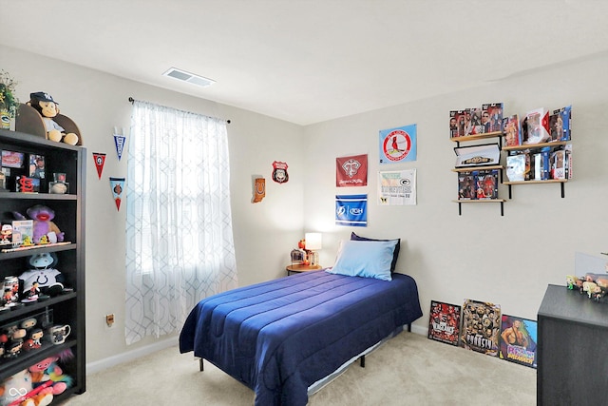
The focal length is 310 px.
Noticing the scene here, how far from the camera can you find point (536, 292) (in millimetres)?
2721

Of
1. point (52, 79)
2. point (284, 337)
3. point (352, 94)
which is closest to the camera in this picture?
point (284, 337)

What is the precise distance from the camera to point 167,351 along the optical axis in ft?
9.74

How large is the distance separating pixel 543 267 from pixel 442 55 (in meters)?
1.97

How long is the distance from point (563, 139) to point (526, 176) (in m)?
0.37

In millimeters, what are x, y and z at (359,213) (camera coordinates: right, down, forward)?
(689, 130, 3900)

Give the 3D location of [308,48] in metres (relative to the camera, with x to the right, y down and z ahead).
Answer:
(0.03, -1.13, 2.29)

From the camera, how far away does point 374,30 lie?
2053mm

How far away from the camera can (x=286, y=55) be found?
7.91ft

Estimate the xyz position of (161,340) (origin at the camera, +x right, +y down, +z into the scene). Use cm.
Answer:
(-136, 132, 302)

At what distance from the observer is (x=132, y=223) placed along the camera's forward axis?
9.20 feet

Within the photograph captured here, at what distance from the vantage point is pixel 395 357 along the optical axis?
2803 millimetres

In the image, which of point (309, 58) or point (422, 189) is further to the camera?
point (422, 189)

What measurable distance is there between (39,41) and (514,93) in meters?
3.79

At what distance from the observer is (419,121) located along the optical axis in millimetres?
3408

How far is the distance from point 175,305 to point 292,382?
5.43ft

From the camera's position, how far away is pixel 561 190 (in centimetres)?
260

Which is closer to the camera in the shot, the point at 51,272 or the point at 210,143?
the point at 51,272

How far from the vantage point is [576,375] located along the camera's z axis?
4.85 feet

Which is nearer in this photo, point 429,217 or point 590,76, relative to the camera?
point 590,76

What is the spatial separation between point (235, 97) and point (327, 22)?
164 cm

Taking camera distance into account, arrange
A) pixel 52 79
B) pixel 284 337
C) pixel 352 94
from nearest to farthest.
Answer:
pixel 284 337
pixel 52 79
pixel 352 94

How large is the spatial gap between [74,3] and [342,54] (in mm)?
1702
